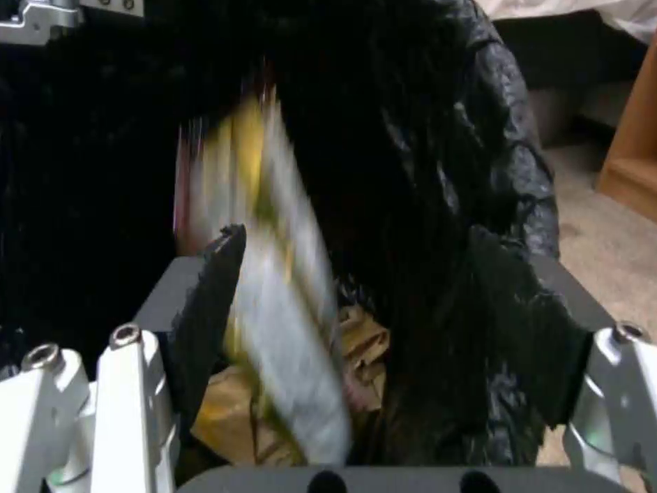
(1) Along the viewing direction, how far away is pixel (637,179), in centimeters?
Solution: About 81.1cm
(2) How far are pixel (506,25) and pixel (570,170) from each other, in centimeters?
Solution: About 51.8cm
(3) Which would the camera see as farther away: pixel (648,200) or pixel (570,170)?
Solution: Pixel (570,170)
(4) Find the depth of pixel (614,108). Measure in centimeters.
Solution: About 112.0cm
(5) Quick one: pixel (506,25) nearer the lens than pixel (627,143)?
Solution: Yes
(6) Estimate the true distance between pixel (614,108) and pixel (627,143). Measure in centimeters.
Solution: About 36.1cm
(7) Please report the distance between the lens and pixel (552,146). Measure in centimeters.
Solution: About 112.4cm
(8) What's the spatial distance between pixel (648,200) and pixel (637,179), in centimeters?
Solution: About 4.5cm
